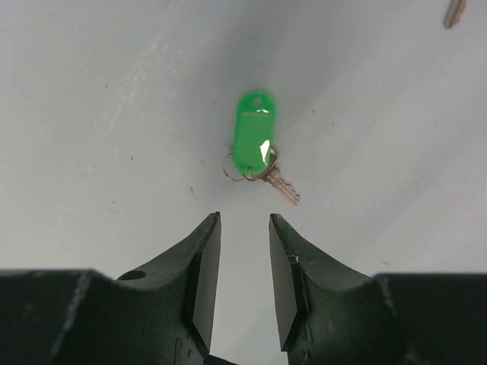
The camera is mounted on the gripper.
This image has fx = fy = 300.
- Edge to edge, how wide is the green key located at 256,109? Tell me briefly.
- Approximately 21 millimetres.
